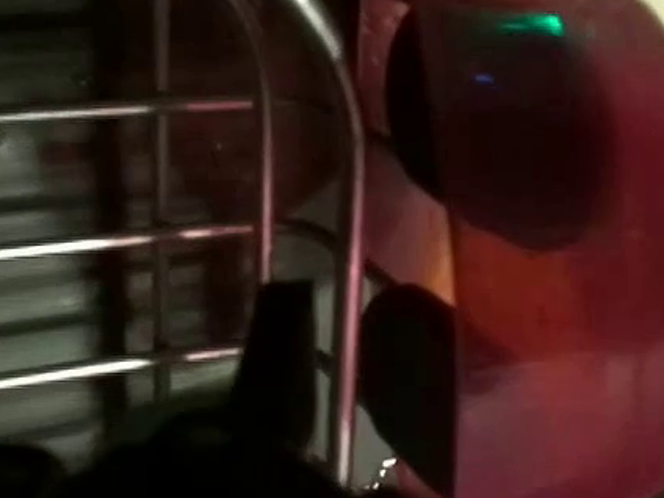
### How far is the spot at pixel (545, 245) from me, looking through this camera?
Roughly 16.6 centimeters from the viewpoint.

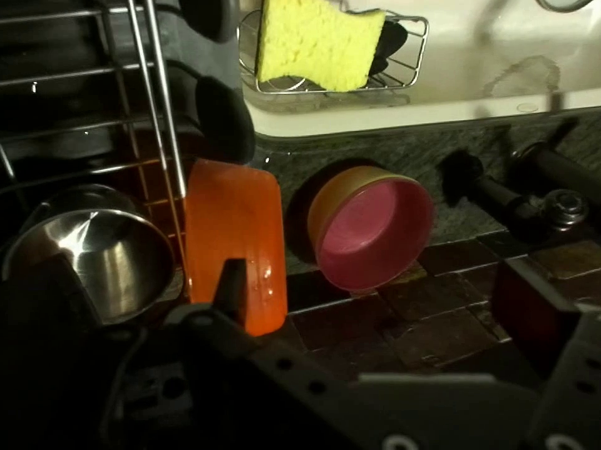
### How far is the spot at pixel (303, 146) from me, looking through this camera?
Roughly 40.5 centimeters from the viewpoint.

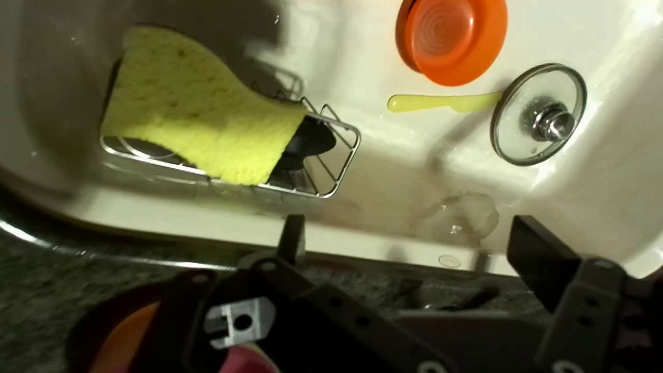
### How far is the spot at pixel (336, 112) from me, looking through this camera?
Roughly 46.1 centimeters from the viewpoint.

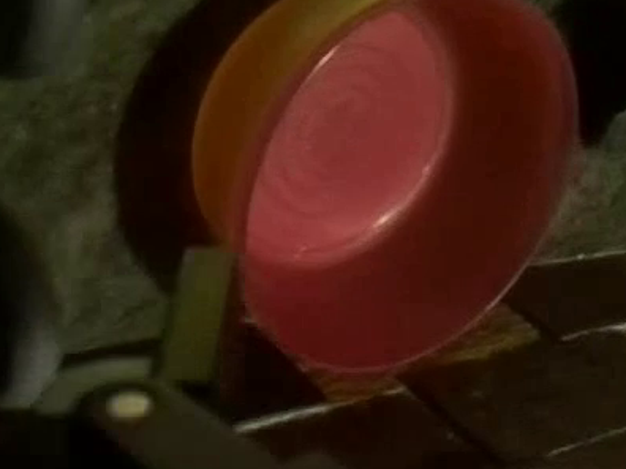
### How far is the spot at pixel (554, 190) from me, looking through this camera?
Roughly 37.0 centimeters from the viewpoint.

